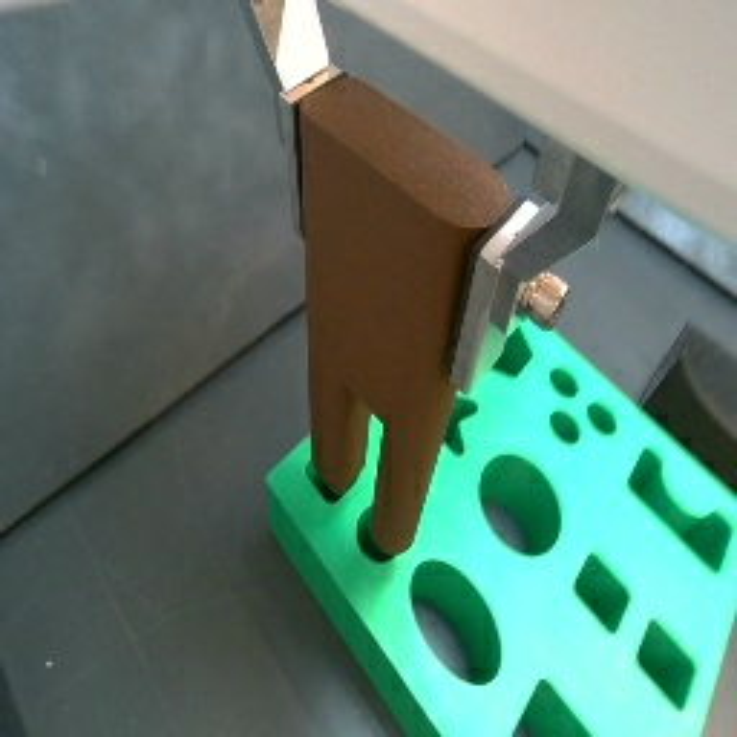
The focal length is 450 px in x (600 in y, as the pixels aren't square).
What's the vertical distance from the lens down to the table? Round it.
It's 29 centimeters up.

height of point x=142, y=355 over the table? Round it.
Its height is 3 centimeters.

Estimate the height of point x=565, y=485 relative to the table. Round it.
It's 5 centimeters up.

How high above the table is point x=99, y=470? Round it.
It's 0 centimeters up.

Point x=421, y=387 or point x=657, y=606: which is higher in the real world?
It's point x=421, y=387.

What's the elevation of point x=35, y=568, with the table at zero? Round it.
Its height is 0 centimeters.

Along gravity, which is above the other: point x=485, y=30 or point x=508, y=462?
It's point x=485, y=30.

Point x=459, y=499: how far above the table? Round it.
Its height is 5 centimeters.

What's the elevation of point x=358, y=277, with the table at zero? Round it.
Its height is 19 centimeters.

